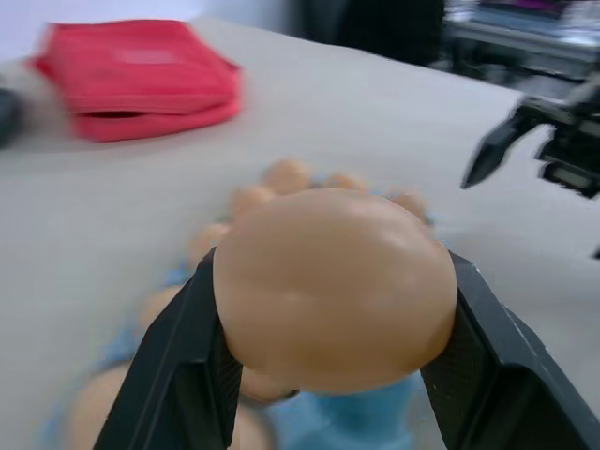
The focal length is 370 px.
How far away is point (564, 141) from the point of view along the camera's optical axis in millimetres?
234

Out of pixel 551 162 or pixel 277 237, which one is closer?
pixel 277 237

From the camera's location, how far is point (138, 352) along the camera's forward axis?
0.201 ft

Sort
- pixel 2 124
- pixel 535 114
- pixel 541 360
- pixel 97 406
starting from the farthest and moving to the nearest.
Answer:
1. pixel 2 124
2. pixel 535 114
3. pixel 97 406
4. pixel 541 360

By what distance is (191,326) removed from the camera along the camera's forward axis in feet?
0.21

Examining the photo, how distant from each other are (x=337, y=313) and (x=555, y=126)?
0.26 meters

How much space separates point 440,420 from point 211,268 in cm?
5.5

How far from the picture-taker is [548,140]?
25.1 centimetres

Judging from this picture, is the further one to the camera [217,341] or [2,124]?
[2,124]

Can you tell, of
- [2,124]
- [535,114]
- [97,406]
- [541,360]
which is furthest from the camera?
[2,124]

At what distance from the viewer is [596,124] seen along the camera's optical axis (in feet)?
0.71

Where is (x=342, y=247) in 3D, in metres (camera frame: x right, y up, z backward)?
(0.007, -0.004, -0.064)

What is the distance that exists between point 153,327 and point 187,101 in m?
0.39

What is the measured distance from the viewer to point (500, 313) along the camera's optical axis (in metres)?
0.07

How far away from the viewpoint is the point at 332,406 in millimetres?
173

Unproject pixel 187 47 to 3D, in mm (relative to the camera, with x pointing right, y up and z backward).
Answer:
(-152, 243, -497)

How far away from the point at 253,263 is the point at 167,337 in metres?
0.02

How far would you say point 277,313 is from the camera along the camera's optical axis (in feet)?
0.20

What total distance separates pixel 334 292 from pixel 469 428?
0.111ft

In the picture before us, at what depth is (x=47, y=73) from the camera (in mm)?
423

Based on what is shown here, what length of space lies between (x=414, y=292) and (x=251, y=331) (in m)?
0.03

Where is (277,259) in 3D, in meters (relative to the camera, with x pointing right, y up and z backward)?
(-0.004, -0.006, -0.065)

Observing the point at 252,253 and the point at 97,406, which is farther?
the point at 97,406
